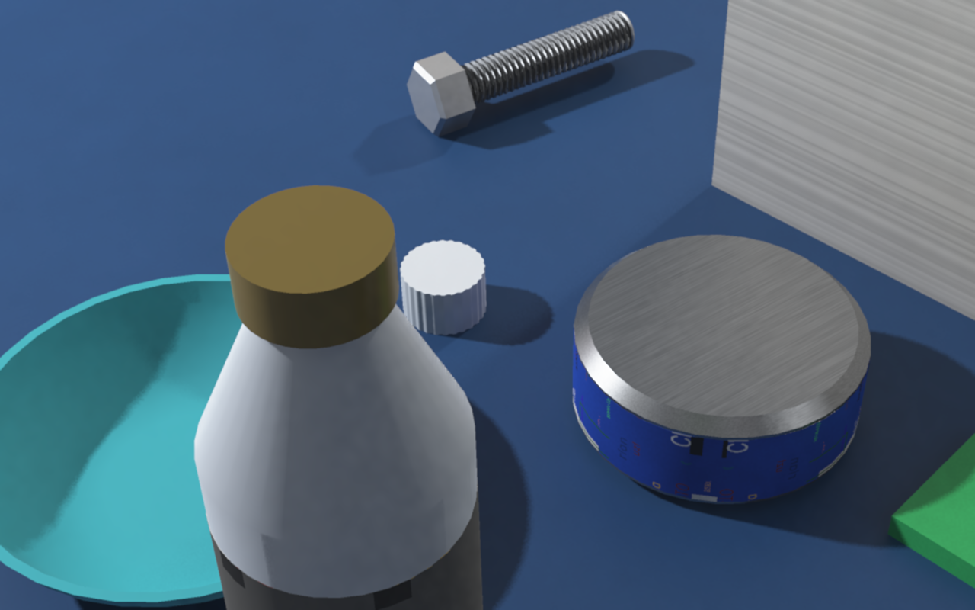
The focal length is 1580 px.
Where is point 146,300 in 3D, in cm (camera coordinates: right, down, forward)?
(-10.4, -0.2, 48.2)

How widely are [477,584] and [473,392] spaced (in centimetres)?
15.1

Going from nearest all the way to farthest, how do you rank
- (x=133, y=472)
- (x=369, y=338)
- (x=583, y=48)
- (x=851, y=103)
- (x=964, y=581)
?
(x=369, y=338), (x=964, y=581), (x=133, y=472), (x=851, y=103), (x=583, y=48)

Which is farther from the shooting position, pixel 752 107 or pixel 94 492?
pixel 752 107

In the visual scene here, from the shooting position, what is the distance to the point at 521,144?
577mm

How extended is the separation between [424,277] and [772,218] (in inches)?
5.03

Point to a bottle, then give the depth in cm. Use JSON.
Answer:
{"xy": [334, 424], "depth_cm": 28.5}

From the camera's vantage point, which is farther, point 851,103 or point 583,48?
point 583,48

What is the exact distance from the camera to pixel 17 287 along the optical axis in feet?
1.72

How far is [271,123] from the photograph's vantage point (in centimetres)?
59.0

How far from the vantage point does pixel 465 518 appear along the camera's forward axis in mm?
313

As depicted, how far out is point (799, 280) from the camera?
0.47m

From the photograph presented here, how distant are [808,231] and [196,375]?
210 millimetres

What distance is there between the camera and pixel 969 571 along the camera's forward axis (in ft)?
1.38

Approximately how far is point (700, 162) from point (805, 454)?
161mm

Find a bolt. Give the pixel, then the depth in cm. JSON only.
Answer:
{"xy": [509, 70], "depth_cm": 58.5}

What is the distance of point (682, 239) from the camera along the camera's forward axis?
480 mm

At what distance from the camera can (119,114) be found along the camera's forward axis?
1.959ft

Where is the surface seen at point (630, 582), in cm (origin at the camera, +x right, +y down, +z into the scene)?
(3.9, 7.5, 42.7)
